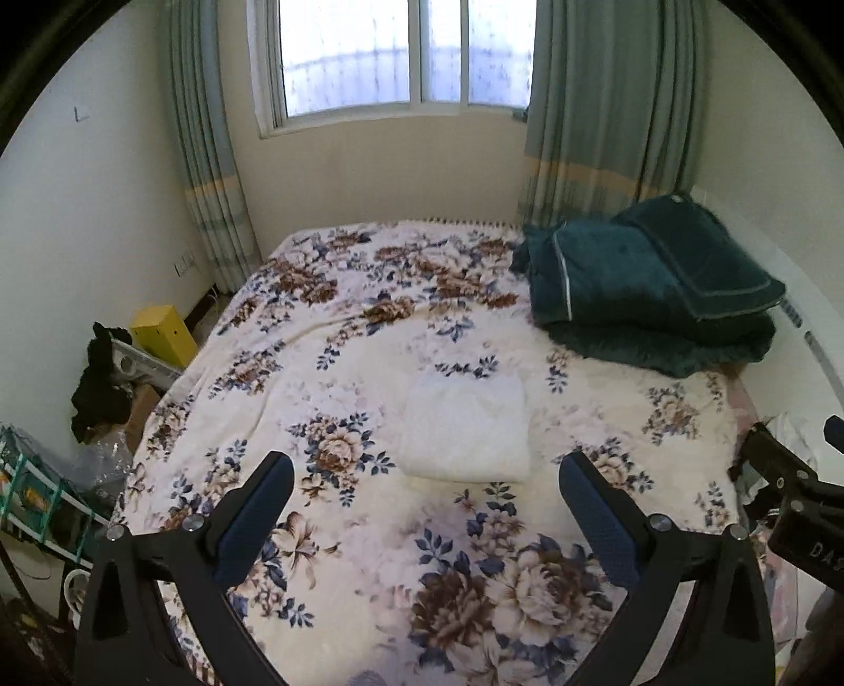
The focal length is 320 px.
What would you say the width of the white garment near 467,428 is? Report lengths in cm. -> About 25.2 cm.
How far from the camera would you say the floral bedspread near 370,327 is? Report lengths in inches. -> Maybe 34.6 in.
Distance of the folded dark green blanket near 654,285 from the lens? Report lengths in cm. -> Around 65.4 cm.
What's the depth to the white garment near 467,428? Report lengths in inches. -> Roughly 23.9 in.
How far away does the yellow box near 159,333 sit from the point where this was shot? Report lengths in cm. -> I'd estimate 118.3 cm.
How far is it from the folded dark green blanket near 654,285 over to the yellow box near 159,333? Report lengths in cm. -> roughly 194.4 cm
